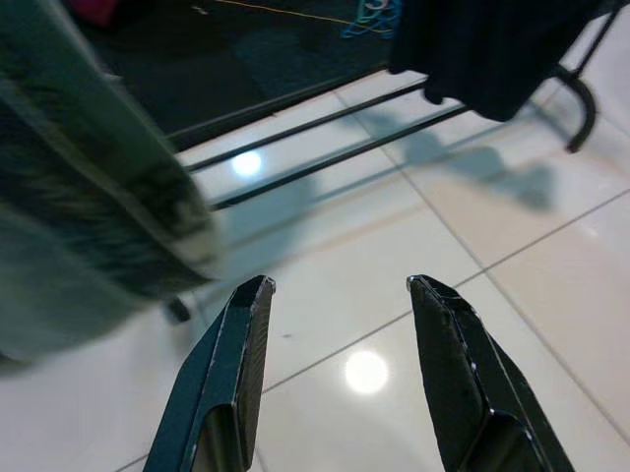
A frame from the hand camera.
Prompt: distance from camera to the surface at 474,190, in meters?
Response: 0.876 meters.

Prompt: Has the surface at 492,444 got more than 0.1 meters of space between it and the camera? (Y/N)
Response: N.

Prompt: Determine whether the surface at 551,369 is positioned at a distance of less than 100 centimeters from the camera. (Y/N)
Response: Y.

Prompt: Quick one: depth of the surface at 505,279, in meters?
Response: 0.772 meters.

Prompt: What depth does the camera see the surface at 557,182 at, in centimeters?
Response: 89.3 centimeters.

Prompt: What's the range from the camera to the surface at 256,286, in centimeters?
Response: 9.5 centimeters.

